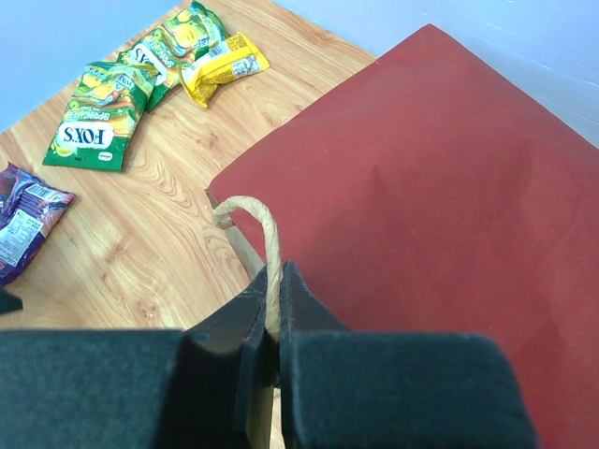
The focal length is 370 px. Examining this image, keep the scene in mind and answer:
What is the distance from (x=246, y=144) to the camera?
46.4 cm

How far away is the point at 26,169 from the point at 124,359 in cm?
61.1

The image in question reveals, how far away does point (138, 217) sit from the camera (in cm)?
44.3

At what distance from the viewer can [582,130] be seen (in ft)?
1.156

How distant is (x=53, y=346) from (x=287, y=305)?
6.6 centimetres

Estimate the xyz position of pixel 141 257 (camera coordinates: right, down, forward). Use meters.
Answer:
(-0.179, 0.041, 0.418)

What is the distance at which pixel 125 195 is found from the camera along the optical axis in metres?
0.462

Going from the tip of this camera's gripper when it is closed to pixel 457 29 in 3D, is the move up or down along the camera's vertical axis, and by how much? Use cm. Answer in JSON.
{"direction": "up", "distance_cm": 22.1}

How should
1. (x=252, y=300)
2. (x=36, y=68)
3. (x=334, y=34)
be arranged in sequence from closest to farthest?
1. (x=252, y=300)
2. (x=334, y=34)
3. (x=36, y=68)

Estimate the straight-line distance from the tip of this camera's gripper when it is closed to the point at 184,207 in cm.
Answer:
31.8

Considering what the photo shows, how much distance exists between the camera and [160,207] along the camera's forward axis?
1.457ft

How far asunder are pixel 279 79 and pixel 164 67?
170 millimetres

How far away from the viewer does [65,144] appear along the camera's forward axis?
0.501 meters

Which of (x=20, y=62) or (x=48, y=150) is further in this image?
(x=20, y=62)

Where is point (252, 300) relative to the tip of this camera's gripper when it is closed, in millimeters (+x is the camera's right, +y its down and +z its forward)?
(-6, 2, -50)

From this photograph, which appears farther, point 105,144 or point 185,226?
point 105,144

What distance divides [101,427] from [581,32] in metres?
0.404

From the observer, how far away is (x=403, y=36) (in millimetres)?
435

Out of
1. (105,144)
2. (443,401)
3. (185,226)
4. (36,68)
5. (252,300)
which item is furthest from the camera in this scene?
(36,68)

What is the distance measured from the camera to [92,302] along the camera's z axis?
40.4 cm

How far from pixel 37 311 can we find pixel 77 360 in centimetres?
47.7

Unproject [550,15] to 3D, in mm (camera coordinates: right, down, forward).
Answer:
(214, -175, 304)

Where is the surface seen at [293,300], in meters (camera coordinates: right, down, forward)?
(-0.001, 0.021, 0.099)

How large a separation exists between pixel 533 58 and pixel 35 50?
68.1cm

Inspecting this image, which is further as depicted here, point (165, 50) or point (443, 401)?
point (165, 50)

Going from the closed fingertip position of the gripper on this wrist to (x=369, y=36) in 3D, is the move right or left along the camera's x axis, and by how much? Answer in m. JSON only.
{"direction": "right", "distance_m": 0.102}

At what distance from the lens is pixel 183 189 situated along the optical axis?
45.0cm
